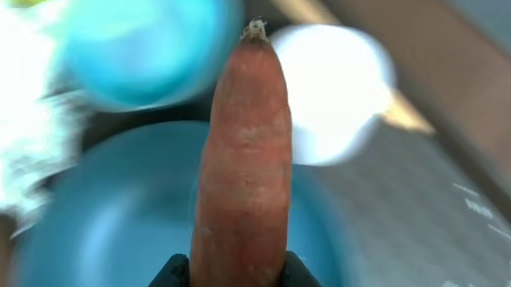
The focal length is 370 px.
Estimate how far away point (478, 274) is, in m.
0.233
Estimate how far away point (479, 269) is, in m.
0.234
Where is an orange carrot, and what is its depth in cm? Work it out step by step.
Location: (239, 237)
Opposite edges: (200, 181), (290, 188)
Size in pixels = √((290 - 200)² + (188 - 181)²) = 90 px
True size ≈ 1.9 cm
Depth = focal length · true size / size in pixels = 370 · 1.9 / 90 = 7.8 cm
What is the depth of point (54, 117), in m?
0.278
